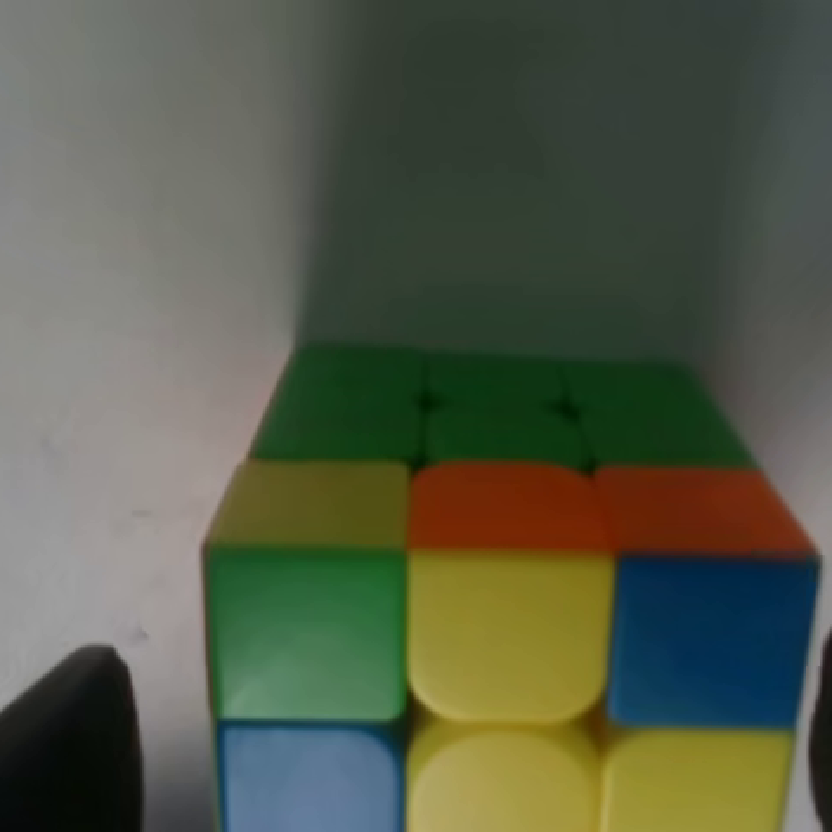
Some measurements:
The estimated width of the cube at (x=505, y=598) is 2 cm.
From the lens, the cube at (x=505, y=598) is about 10 cm away.
